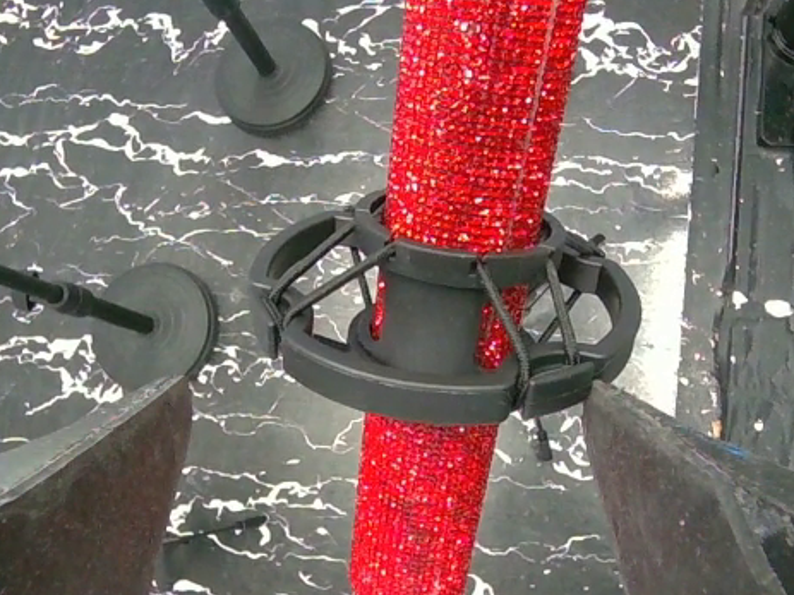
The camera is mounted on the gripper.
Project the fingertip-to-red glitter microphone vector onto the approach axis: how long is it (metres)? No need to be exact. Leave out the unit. 0.05
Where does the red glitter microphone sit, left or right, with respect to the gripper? right
